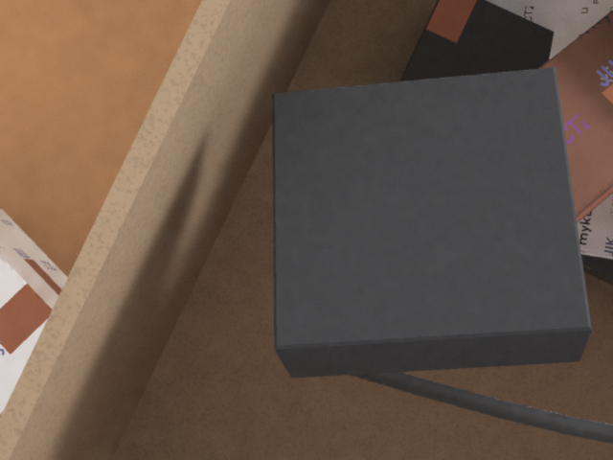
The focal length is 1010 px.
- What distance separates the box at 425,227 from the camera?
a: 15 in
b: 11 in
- b
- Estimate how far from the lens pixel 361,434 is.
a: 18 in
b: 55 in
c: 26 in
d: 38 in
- a
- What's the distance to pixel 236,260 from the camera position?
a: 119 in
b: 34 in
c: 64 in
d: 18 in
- d
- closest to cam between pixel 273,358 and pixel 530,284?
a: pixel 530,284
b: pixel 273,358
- a
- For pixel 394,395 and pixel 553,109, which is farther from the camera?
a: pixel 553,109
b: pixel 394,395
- b
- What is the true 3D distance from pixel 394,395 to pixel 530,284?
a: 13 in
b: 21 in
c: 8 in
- c
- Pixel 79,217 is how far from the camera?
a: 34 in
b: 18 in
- b
